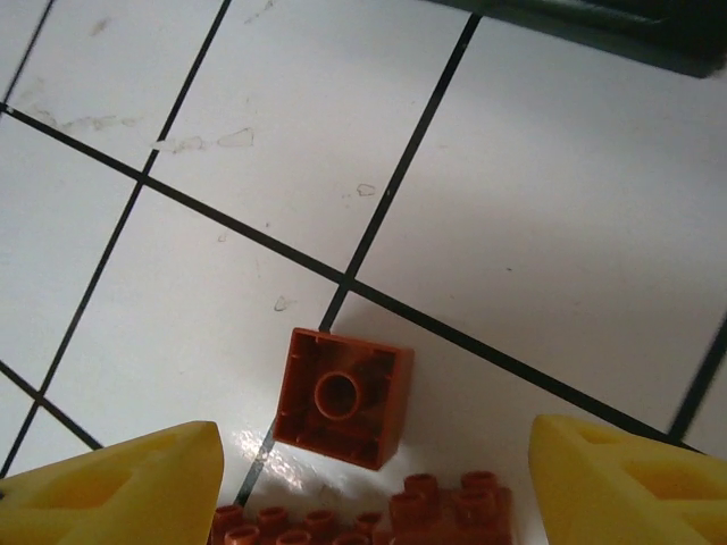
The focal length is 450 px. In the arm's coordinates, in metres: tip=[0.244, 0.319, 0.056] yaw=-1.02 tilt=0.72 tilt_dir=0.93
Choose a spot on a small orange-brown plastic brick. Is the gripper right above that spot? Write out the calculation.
Small orange-brown plastic brick: at (344, 392)
Going straight down, the gripper lands at: (407, 424)
Error right in the picture ~ -0.019 m
Error up in the picture ~ 0.008 m
Picture right, in the arm's axes = (cos(yaw), sin(yaw)) = (cos(-1.02), sin(-1.02)) = (0.523, -0.852)
Picture up, in the arm's axes = (-sin(yaw), cos(yaw)) = (0.852, 0.523)
Move = error right * picture right + error up * picture up = -0.019 * (0.523, -0.852) + 0.008 * (0.852, 0.523) = (-0.003, 0.020) m
New position = tip + move = (0.244, 0.319) + (-0.003, 0.020) = (0.241, 0.339) m
Length of the move = sqrt((-0.003)**2 + 0.020**2) = 0.02022 m
Lined up (within 0.02 m)? 0.02022 >= 0.02, so no
